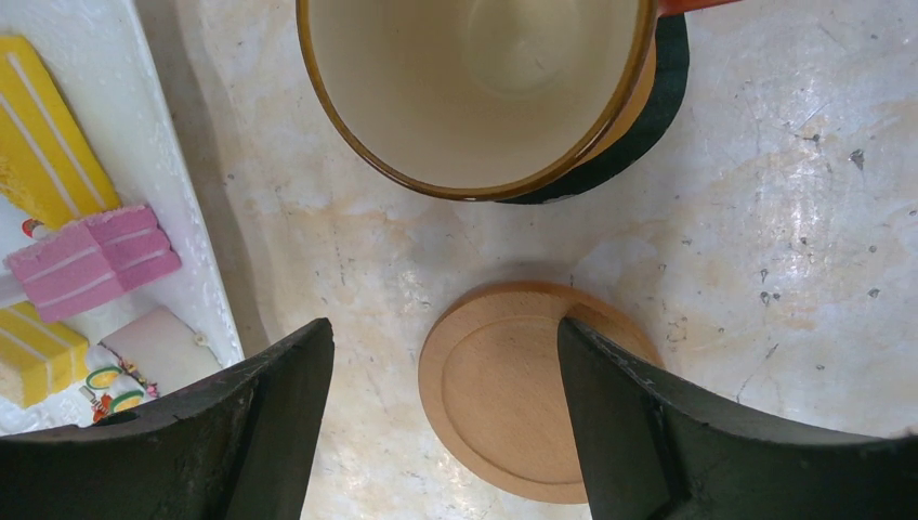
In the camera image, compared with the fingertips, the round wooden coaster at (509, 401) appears lower.
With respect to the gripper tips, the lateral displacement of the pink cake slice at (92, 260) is 5.5 inches left.
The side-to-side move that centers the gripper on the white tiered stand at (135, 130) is 4.9 inches left.
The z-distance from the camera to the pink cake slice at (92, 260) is 7.1 inches.
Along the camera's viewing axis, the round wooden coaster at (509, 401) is 6.6 inches out.
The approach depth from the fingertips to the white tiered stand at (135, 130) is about 3.1 inches.
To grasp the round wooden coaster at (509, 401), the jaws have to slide right.
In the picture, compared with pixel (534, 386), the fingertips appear higher.
